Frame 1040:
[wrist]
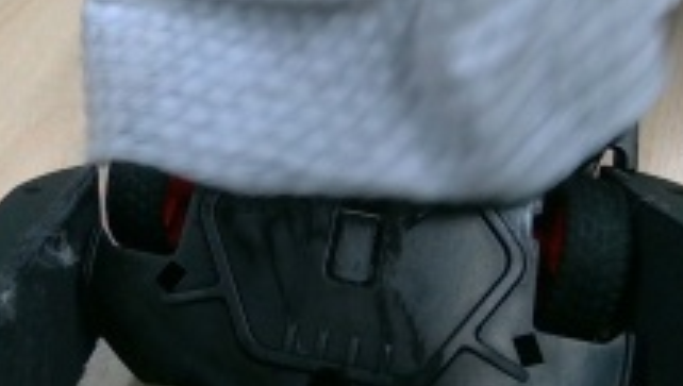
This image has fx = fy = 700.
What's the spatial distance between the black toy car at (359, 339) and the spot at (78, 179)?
4.0 cm

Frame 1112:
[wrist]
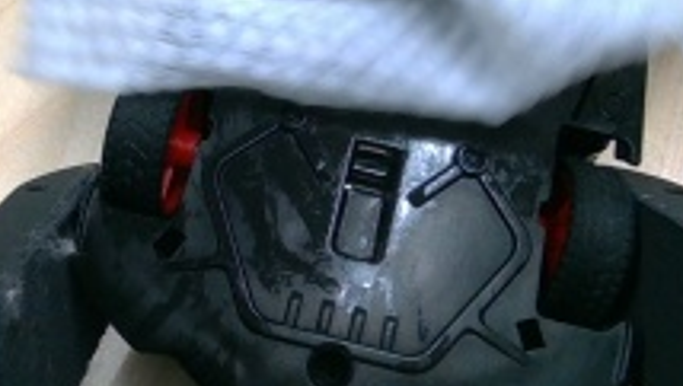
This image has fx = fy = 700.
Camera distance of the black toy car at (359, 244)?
7.9 cm

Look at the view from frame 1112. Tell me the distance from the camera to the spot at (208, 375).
7.7 cm

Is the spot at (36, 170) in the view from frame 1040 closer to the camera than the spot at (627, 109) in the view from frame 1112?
no

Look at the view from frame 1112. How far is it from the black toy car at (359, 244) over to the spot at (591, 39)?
3.5 cm

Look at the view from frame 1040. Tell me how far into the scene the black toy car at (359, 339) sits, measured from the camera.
7.7 cm

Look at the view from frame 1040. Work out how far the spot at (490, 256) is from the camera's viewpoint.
7.8 cm

